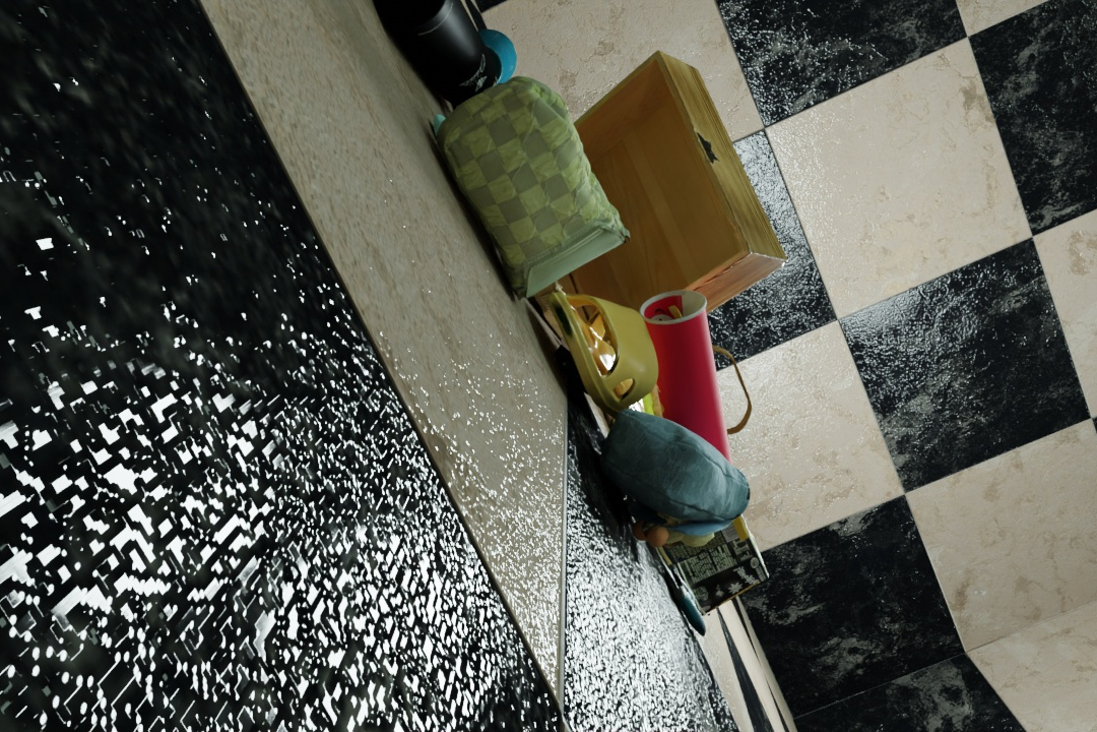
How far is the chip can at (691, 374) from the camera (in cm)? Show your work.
Edges: (695, 291), (723, 455)
Physical span parallel to the image plane: about 18.1 cm
Span in pixels = sqrt((723 - 695)^2 + (455 - 291)^2) = 166 px
Focal length: about 930 px
Distance from the camera = focal length * physical span / span in pixels = 930 * 18.1 / 166 = 101.4 cm
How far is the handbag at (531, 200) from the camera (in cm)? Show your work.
Edges: (482, 91), (576, 270)
Physical span parallel to the image plane: about 16.8 cm
Span in pixels = sqrt((576 - 482)^2 + (270 - 91)^2) = 202 px
Distance from the camera = focal length * physical span / span in pixels = 930 * 16.8 / 202 = 77.3 cm
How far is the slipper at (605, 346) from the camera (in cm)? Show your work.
Edges: (549, 293), (614, 417)
Physical span parallel to the image plane: about 14.3 cm
Span in pixels = sqrt((614 - 549)^2 + (417 - 293)^2) = 140 px
Distance from the camera = focal length * physical span / span in pixels = 930 * 14.3 / 140 = 95.0 cm
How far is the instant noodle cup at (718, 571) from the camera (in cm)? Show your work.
Edges: (674, 570), (752, 534)
Physical span parallel to the image plane: about 12.1 cm
Span in pixels = sqrt((752 - 674)^2 + (570 - 534)^2) = 86 px
Distance from the camera = focal length * physical span / span in pixels = 930 * 12.1 / 86 = 130.8 cm
